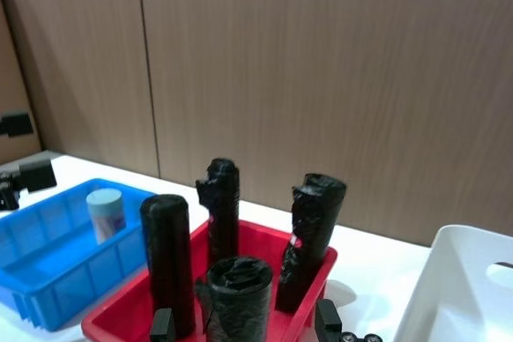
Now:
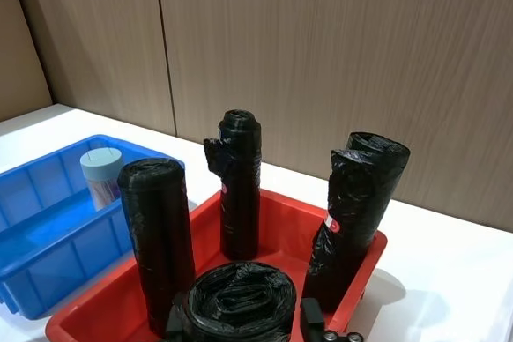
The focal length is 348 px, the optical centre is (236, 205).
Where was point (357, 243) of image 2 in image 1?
[315, 255]
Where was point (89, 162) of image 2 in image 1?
[94, 200]
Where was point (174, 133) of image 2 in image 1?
[158, 176]
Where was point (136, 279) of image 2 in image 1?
[146, 289]
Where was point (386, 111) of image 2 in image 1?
[334, 156]
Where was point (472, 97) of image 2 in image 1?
[395, 146]
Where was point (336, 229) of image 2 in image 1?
[299, 245]
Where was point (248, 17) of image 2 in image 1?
[223, 83]
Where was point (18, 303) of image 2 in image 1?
[42, 317]
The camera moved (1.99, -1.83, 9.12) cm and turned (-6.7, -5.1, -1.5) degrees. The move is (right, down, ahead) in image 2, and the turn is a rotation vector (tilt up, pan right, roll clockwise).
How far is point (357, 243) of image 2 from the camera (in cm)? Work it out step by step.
Match in image 1: (315, 255)
Lens distortion: small
Corrected for the turn = (315, 255) rotated by (6.7, 5.1, 1.5) degrees = (347, 217)
Disparity in y = 217 - 243 = -26 px
Pixels from centre = 217 - 205 = 12 px
Depth = (focal length × move down - pixels from centre × move ahead) / disparity = (348 × (-1.83) - 12 × 9.12) / (-26) = (-636.84 - 109.44) / (-26) = -746.28 / (-26) = 28.7 cm
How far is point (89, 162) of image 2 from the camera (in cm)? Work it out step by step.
Match in image 1: (94, 200)
Lens distortion: small
Corrected for the turn = (94, 200) rotated by (6.7, 5.1, 1.5) degrees = (129, 157)
Disparity in x = 129 - 89 = 40 px
Pixels from centre = 129 - 236 = -107 px
Depth = (focal length × move right - pixels from centre × move ahead) / disparity = (348 × 1.99 - (-107) × 9.12) / 40 = (692.52 - (-975.84)) / 40 = 1668.36 / 40 = 41.7 cm
